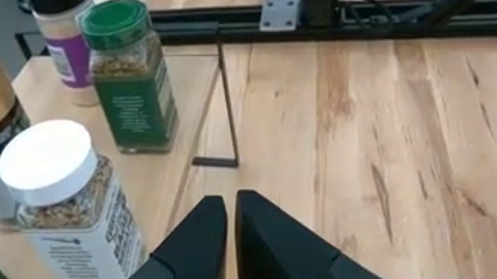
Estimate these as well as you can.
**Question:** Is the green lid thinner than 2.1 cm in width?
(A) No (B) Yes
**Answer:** A

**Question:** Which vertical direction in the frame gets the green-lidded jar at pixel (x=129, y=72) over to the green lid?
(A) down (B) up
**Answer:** B

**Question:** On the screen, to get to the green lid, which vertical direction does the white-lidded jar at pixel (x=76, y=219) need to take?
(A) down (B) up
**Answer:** B

